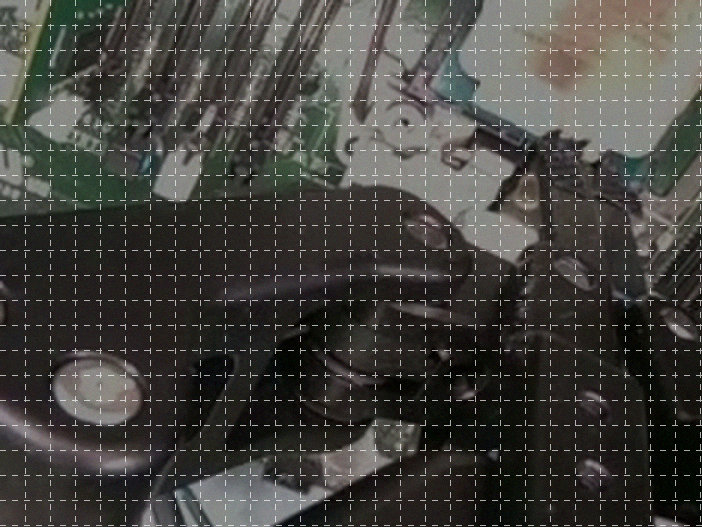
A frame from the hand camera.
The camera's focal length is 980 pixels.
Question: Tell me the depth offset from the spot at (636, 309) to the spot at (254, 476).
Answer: Around 0.153m

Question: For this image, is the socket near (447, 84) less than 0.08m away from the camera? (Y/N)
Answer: N

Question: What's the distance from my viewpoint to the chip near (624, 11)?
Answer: Around 0.171m

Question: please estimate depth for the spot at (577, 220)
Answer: Around 0.142m

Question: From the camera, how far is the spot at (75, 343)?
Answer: Around 0.075m

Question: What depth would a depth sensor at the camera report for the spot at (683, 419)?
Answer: Around 0.101m

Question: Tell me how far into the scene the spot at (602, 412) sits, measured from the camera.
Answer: Around 0.090m

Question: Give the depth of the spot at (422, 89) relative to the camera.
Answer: Around 0.189m

